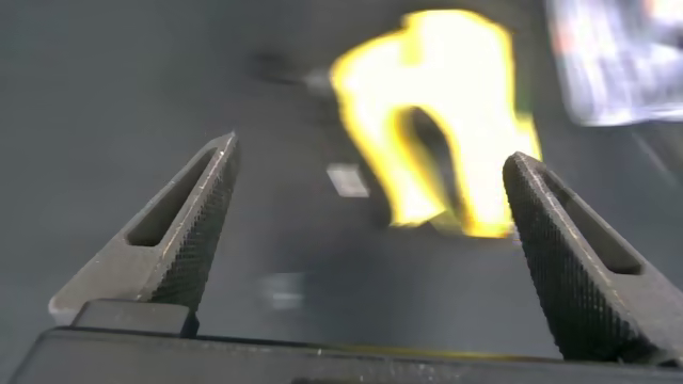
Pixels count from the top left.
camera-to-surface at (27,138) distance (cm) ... 20.7
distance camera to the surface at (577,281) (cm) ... 8.2
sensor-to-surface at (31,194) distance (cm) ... 20.7
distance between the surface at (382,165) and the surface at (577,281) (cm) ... 20.0
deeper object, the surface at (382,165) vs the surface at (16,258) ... surface at (382,165)
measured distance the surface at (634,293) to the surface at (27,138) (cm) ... 29.0
